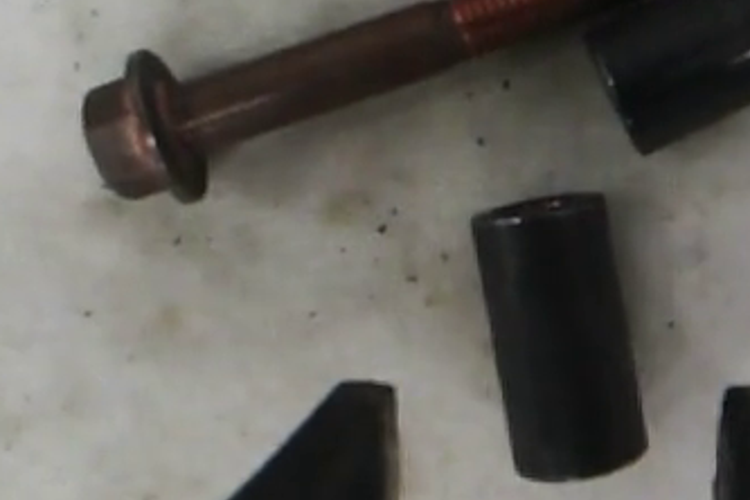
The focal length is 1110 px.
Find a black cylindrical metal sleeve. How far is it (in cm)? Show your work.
Location: (546, 251)
Edges: (537, 202), (586, 479)
Size in pixels = sqrt((586 - 537)**2 + (479 - 202)**2) = 281 px
Physical size ~ 3.3 cm
Distance from the camera = focal length * physical size / size in pixels = 1110 * 3.3 / 281 = 13.0 cm
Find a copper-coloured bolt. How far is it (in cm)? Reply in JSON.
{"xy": [156, 127], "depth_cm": 13.5}
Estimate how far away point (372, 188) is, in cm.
15.1
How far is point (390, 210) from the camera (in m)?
0.15
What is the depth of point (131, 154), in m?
0.14
